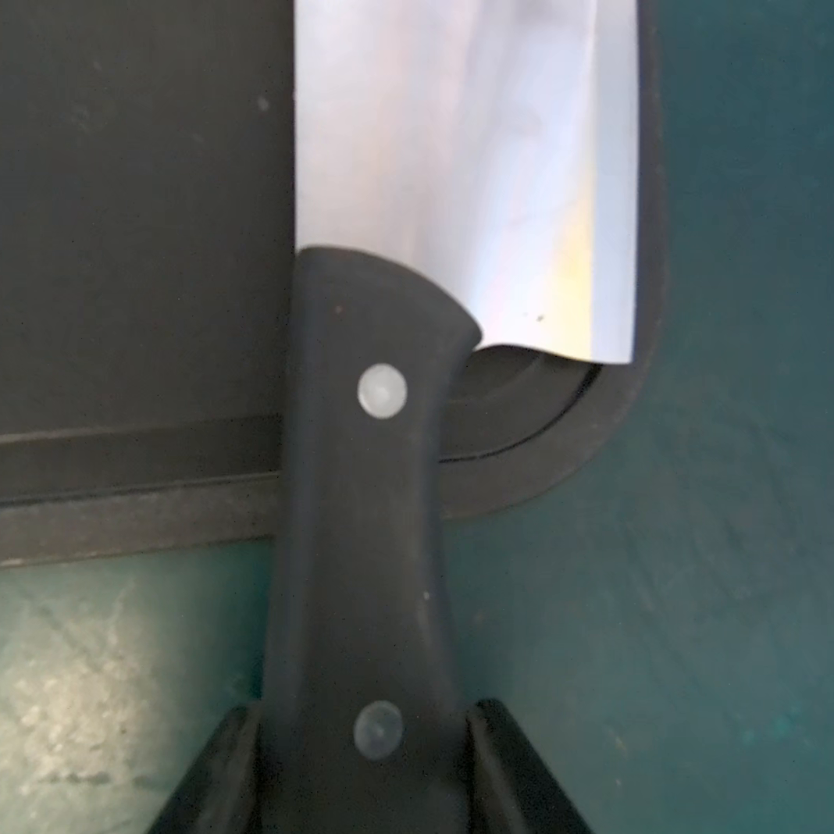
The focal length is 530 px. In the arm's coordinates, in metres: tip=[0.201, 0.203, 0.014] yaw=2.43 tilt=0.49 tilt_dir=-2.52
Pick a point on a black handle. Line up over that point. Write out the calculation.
Black handle: at (365, 821)
Going straight down, the gripper lands at: (353, 752)
Gap right in the picture ≈ 0.000 m
Gap up in the picture ≈ 0.000 m
Picture right, in the arm's axes = (cos(yaw), sin(yaw)) = (cos(2.43), sin(2.43)) = (-0.757, 0.653)
Picture up, in the arm's axes = (-sin(yaw), cos(yaw)) = (-0.653, -0.757)
Move = gap right × picture right + gap up × picture up = 0.000 × (-0.757, 0.653) + 0.000 × (-0.653, -0.757) = (0.000, 0.000) m
Target = tip + move = (0.201, 0.203) + (0.000, 0.000) = (0.201, 0.203) m
Length of the move = √(0.000² + 0.000²) = 0.000 m
Lined up before moving (within 0.02 m)? 0.000 < 0.02, so yes
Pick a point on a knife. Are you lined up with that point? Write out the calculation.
Knife: at (464, 105)
Going straight down, the gripper lands at: (353, 752)
Gap right in the picture ≈ 0.020 m
Gap up in the picture ≈ 0.111 m
Picture right, in the arm's axes = (cos(yaw), sin(yaw)) = (cos(2.43), sin(2.43)) = (-0.757, 0.653)
Picture up, in the arm's axes = (-sin(yaw), cos(yaw)) = (-0.653, -0.757)
Move = gap right × picture right + gap up × picture up = 0.020 × (-0.757, 0.653) + 0.111 × (-0.653, -0.757) = (-0.088, -0.071) m
Target = tip + move = (0.201, 0.203) + (-0.088, -0.071) = (0.113, 0.132) m
Length of the move = √((-0.088)² + (-0.071)²) = 0.113 m
Lined up (within 0.02 m)? 0.113 ≥ 0.02, so no
